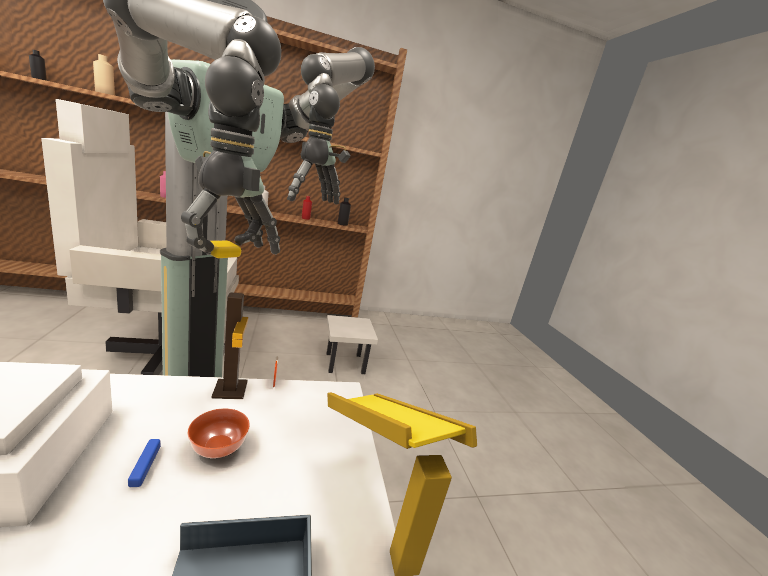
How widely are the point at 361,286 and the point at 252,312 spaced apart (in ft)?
3.179

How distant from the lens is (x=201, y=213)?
1.640 ft

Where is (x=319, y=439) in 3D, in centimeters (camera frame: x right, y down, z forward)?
(-13.9, 32.8, 74.7)

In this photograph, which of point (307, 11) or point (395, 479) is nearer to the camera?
point (395, 479)

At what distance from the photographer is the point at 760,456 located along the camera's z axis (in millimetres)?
2257

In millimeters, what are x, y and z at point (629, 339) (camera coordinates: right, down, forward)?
(2271, 476, 3196)

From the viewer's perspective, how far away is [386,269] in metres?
3.399

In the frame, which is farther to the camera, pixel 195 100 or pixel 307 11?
pixel 307 11

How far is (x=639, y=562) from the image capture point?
1495mm

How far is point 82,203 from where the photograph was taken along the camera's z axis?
1.569m

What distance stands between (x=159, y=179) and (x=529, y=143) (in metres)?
3.154

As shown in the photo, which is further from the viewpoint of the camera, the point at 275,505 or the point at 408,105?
the point at 408,105

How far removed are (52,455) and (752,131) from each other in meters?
3.956

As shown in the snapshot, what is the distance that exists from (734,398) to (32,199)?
5119mm

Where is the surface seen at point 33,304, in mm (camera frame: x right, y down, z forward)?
(-2492, 117, 2456)

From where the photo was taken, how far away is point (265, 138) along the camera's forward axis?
1.152 m

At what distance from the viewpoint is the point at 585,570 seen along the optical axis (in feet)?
4.644

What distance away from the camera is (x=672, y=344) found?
2.839 m

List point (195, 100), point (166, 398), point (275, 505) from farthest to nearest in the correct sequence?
point (195, 100), point (166, 398), point (275, 505)

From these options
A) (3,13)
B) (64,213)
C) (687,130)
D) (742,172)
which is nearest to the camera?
(64,213)

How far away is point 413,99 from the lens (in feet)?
9.520

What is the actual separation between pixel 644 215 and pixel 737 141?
0.782 m

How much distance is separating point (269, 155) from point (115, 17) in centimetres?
61.7
